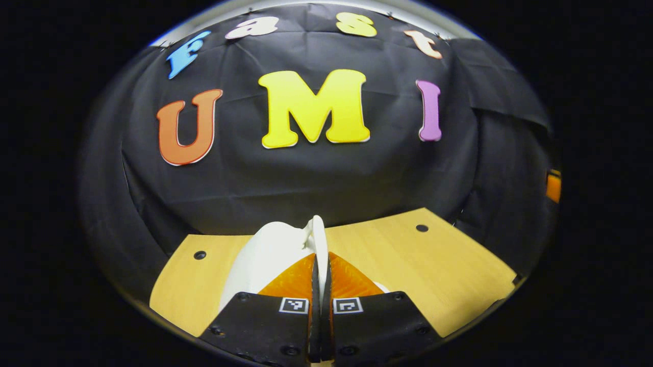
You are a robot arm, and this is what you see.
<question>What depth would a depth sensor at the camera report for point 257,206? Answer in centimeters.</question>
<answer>51.3 centimeters</answer>
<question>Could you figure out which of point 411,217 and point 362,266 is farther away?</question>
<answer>Point 411,217</answer>
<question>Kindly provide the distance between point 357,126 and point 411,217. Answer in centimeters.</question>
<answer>47.0 centimeters</answer>
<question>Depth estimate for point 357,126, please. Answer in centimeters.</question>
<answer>47.4 centimeters</answer>
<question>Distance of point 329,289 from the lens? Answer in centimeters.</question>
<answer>7.9 centimeters</answer>
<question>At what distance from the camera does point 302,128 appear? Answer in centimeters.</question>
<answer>44.8 centimeters</answer>
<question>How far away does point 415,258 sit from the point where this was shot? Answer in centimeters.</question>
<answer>39.1 centimeters</answer>
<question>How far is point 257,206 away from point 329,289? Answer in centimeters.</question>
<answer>49.1 centimeters</answer>
